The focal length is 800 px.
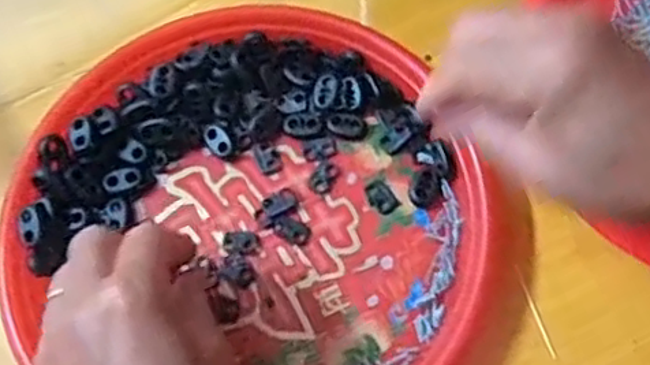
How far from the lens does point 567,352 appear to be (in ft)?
1.282

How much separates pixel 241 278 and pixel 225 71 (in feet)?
0.369

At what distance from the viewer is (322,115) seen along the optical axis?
0.434m

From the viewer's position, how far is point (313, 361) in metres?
0.394

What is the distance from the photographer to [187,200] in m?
0.430

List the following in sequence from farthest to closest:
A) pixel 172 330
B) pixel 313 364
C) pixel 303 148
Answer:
pixel 303 148 > pixel 313 364 > pixel 172 330

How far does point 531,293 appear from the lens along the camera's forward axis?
39.9cm

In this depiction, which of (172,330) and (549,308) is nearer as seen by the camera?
(172,330)

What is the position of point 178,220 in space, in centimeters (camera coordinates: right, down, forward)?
(-7.7, 2.0, 43.2)

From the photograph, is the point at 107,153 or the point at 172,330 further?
the point at 107,153

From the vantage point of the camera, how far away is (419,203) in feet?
1.367

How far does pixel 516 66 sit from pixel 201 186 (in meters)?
0.211

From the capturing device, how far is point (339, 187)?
0.425 metres

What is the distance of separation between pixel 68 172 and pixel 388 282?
0.562 feet

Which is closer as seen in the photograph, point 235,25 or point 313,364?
point 313,364

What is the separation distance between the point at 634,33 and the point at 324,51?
0.178 meters

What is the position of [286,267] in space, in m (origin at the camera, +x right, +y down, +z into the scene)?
(-0.019, 0.043, 0.412)

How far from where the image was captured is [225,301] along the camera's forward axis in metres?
0.406

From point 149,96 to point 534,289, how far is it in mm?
226

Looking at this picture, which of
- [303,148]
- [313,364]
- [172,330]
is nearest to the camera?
[172,330]

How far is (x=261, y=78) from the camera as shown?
0.443 m

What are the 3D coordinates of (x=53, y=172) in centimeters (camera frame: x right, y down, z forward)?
(-13.5, -0.5, 41.8)

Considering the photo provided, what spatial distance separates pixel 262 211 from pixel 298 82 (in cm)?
7.5
